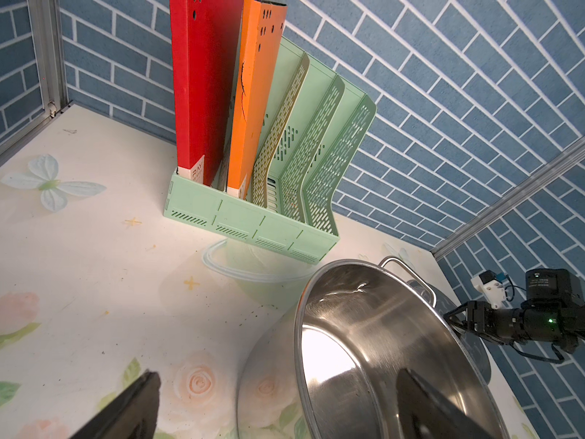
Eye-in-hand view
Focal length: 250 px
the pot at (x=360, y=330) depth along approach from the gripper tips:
0.24 metres.
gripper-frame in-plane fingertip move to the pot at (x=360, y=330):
0.14 metres to the right, 0.23 metres down.
